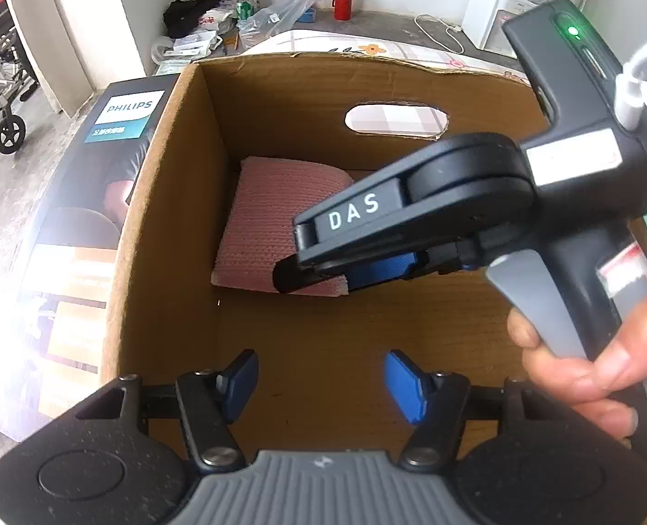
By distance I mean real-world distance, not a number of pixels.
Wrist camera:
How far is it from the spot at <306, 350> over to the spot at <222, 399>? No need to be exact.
14 centimetres.
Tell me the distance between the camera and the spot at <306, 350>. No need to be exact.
23 centimetres.
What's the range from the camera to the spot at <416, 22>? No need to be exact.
135 centimetres.
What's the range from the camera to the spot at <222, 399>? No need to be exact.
10 centimetres.
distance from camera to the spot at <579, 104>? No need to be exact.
8 centimetres.
